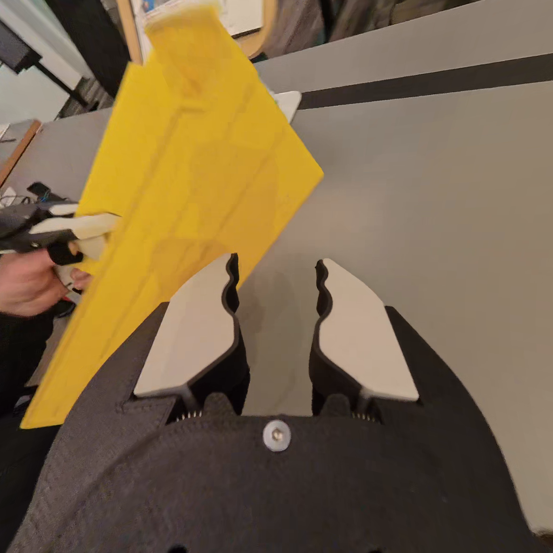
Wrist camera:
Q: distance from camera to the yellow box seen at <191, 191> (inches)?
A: 5.1 in
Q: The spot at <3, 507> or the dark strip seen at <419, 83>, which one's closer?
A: the spot at <3, 507>
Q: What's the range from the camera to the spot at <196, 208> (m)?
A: 0.136 m
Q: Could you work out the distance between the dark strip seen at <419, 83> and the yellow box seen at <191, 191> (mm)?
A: 460 mm
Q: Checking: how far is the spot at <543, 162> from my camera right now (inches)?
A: 10.7 in
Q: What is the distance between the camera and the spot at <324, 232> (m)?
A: 0.364 m
